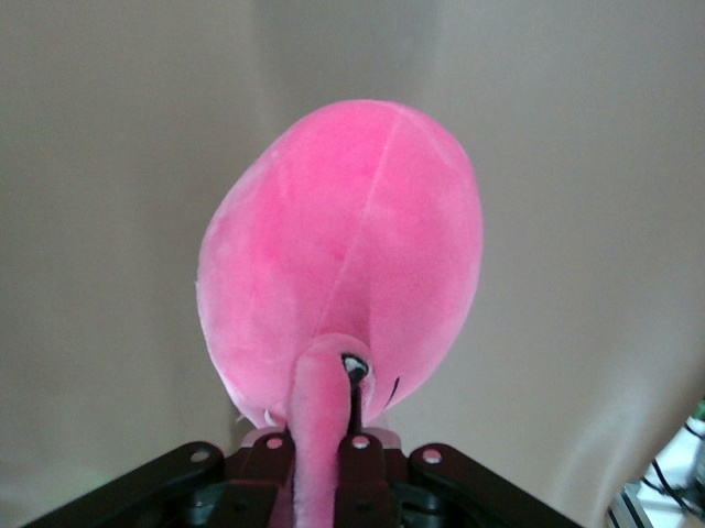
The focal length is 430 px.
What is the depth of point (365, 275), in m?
0.174
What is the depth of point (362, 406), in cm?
15.4
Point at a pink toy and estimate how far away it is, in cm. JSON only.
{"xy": [342, 250], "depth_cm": 17.3}
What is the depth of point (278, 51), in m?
0.393
